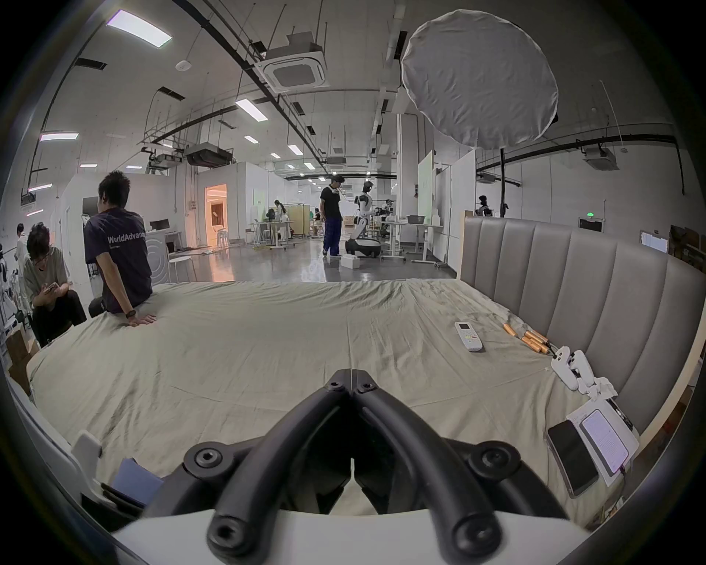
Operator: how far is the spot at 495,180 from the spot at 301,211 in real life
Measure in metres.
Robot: 8.25
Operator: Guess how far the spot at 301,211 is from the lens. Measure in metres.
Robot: 6.61
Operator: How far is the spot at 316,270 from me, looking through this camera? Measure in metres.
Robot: 3.39
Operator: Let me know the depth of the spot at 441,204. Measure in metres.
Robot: 3.54
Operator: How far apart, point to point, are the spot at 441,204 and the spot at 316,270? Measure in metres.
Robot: 2.60
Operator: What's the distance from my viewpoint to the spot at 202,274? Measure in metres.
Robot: 3.29
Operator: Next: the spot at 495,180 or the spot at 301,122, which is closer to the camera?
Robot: spot at 301,122
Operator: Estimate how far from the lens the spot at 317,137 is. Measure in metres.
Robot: 6.39
